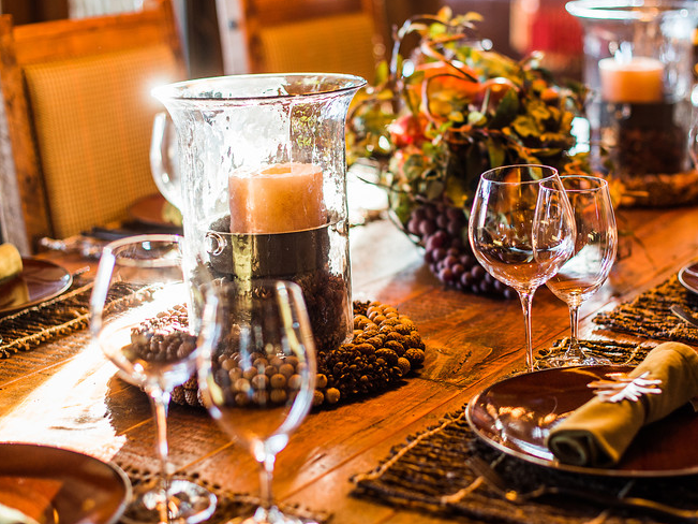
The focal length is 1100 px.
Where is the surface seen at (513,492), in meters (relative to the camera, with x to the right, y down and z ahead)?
(0.13, 0.19, 0.90)

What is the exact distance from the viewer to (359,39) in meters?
2.61

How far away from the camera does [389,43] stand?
3.42 m

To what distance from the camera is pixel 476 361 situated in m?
1.23

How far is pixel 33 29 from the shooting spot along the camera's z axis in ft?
6.26

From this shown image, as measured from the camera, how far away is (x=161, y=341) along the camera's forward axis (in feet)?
2.95

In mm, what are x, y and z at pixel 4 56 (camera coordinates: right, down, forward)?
(-563, -336, 1821)

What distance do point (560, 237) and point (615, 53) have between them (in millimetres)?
943

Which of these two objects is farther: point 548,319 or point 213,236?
point 548,319

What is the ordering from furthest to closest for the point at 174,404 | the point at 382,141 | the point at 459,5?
1. the point at 459,5
2. the point at 382,141
3. the point at 174,404

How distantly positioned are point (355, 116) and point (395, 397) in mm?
634

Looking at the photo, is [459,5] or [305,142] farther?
[459,5]

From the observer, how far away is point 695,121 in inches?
61.6

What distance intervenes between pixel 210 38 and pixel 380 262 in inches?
88.2

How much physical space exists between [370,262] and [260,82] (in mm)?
433

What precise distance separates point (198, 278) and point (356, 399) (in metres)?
0.21

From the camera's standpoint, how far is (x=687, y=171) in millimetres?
1986

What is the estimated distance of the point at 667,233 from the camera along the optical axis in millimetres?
1742

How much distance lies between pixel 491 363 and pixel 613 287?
33 centimetres

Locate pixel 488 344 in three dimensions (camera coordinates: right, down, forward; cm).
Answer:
(16, 10, 129)

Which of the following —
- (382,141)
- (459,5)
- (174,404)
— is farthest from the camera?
(459,5)

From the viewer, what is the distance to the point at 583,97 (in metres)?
1.64

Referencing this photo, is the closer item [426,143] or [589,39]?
[426,143]
